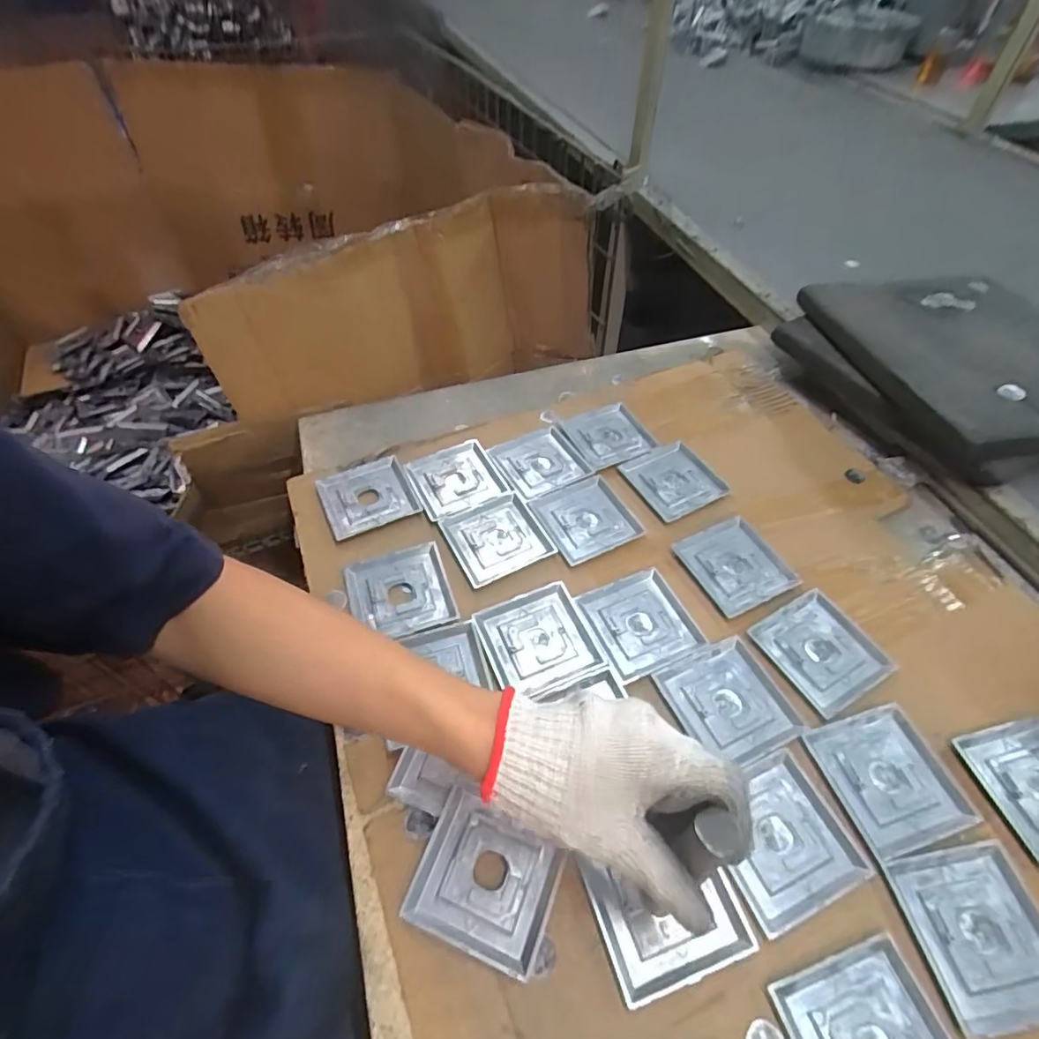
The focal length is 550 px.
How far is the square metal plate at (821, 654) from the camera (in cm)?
47.9
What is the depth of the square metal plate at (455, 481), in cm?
60.5
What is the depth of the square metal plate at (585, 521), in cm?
57.1
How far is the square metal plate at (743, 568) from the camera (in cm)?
53.3
